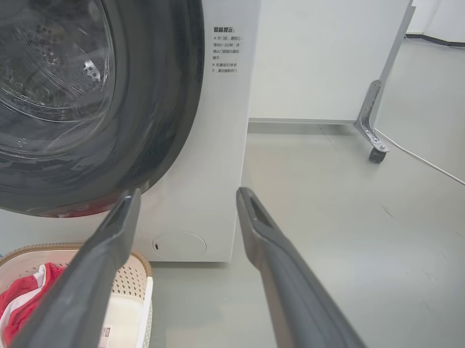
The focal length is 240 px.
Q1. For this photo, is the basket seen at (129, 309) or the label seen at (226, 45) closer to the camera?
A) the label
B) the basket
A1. A)

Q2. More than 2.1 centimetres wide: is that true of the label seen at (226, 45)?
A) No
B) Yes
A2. B)

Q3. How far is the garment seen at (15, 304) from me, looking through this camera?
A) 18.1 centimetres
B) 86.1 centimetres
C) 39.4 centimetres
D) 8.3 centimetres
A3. C)

